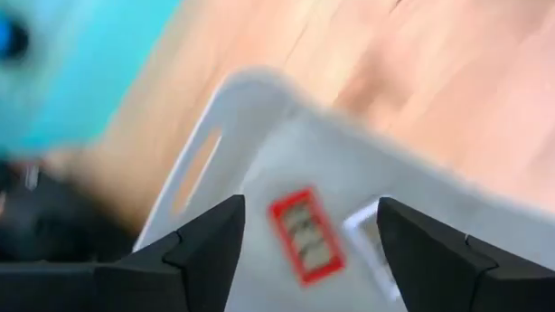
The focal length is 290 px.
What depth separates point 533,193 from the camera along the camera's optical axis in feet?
0.65

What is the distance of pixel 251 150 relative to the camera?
9.02 inches

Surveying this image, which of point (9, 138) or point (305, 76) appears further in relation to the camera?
point (9, 138)

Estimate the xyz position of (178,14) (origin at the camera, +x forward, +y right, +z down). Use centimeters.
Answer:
(24.2, -8.1, -11.7)

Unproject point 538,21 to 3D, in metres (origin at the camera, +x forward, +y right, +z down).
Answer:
(0.200, 0.182, -0.094)

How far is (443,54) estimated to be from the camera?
0.685 ft

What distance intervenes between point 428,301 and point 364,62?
18.2 cm

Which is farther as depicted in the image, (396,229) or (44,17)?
(44,17)

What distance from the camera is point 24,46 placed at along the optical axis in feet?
0.86

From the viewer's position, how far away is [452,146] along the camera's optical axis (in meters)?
0.21

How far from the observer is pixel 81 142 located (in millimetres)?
253

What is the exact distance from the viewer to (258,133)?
0.750 feet

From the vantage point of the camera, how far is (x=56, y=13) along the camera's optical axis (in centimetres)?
26.0

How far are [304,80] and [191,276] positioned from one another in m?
0.19

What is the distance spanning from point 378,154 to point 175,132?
160mm

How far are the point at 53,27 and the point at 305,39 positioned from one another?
223 millimetres
